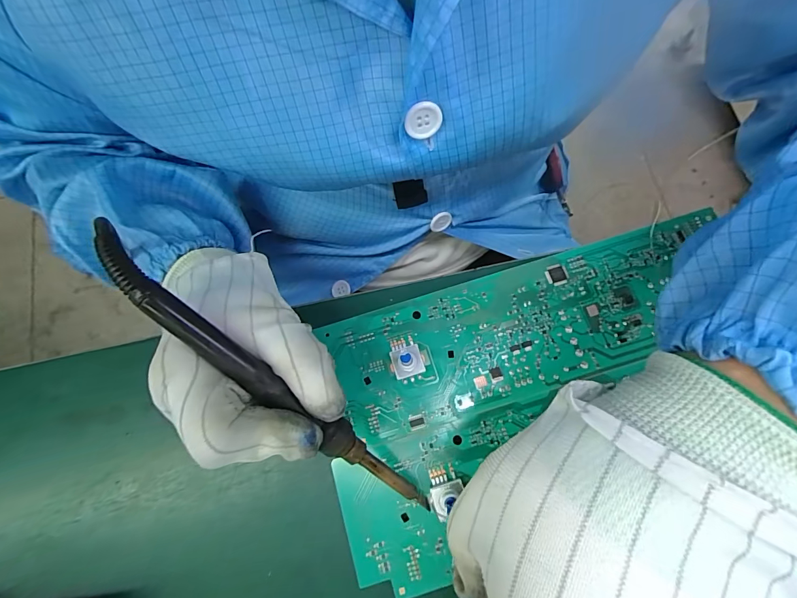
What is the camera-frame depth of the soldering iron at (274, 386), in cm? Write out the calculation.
Edges: (93, 228), (429, 508)
Actual size parallel to the image plane ~ 20.8 cm
Size in the image = sqrt((429 - 93)**2 + (508 - 228)**2) = 437 px
Focal length ~ 370 px
Distance = focal length * actual size / size in the image = 370 * 20.8 / 437 = 17.6 cm
